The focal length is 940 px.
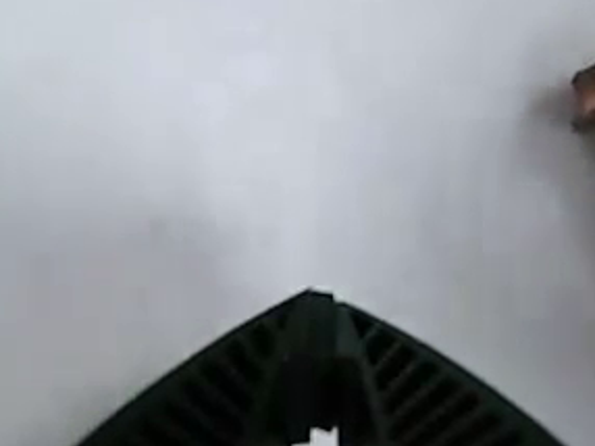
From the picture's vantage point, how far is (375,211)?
15.4 cm

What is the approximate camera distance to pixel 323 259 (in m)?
0.153

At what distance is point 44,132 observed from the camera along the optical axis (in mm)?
156

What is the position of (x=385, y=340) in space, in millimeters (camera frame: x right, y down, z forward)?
(11, 15, 122)

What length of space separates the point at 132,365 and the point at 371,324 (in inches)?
1.84

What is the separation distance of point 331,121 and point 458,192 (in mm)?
24

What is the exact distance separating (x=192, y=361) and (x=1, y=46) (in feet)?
0.229

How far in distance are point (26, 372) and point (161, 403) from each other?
0.165 ft

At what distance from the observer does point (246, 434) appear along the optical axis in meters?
0.104

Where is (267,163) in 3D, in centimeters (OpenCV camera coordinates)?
(-0.5, -1.0, 15.5)

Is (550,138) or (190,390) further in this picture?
(550,138)

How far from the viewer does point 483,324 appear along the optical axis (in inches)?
5.98

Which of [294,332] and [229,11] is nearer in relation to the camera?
[294,332]

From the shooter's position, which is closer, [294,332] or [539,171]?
[294,332]

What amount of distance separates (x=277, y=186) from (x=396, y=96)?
2.5 cm

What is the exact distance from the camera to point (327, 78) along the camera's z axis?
0.156 metres

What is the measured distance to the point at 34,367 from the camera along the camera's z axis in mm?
153

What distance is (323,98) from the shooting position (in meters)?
0.155

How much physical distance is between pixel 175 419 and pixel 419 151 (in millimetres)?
67

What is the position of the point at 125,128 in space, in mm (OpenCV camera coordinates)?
(-28, -15, 156)

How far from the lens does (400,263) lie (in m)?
0.153
